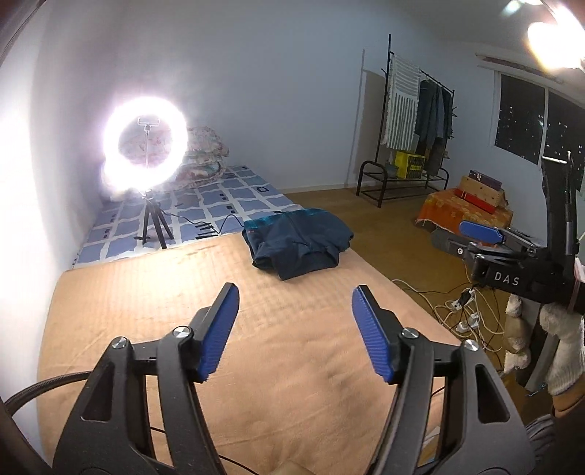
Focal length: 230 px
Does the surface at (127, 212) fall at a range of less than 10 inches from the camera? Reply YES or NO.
NO
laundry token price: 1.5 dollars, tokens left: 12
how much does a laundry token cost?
a laundry token costs 1.5 dollars.
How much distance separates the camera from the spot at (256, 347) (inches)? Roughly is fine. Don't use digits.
Fifteen inches
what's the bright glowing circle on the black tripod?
it's a ring light.
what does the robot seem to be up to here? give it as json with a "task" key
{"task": "handling or folding a dark piece of clothing on a table"}
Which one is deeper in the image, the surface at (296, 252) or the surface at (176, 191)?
The surface at (176, 191)
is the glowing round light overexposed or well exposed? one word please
overexposed
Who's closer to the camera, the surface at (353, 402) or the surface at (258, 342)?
The surface at (353, 402)
